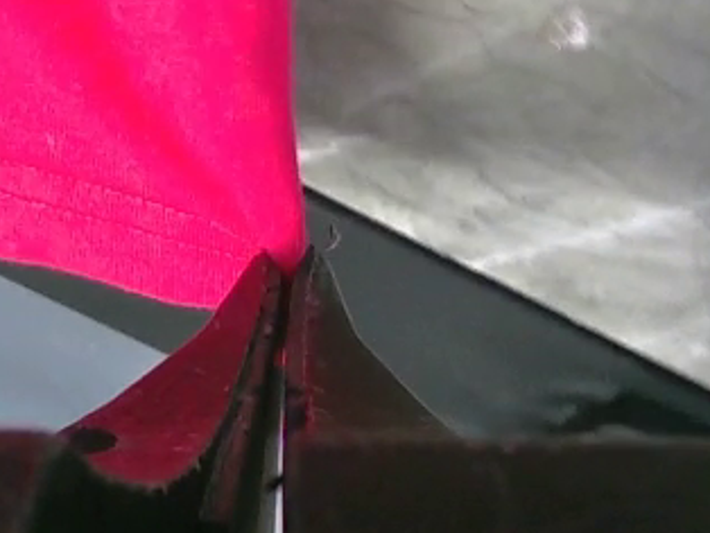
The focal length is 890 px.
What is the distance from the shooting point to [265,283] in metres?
0.126

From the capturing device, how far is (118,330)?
0.961ft

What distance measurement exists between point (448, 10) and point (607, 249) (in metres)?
0.066

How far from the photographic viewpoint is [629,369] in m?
0.219

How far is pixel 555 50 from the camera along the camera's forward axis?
0.472 feet

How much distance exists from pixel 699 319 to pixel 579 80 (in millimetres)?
72

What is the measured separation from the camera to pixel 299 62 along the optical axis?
165 mm

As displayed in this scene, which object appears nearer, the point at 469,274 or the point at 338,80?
the point at 338,80

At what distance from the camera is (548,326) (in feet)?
0.700

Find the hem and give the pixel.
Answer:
[12, 168]

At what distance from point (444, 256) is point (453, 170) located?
0.031 metres

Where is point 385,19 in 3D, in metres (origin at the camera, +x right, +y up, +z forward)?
(0.005, 0.042, 0.149)

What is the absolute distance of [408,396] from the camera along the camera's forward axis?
0.089m

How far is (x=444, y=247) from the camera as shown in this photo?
201 millimetres

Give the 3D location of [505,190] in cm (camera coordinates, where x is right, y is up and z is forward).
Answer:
(3.0, 1.5, 17.8)

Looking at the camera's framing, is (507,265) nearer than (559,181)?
No

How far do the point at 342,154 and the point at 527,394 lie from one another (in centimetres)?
9.5
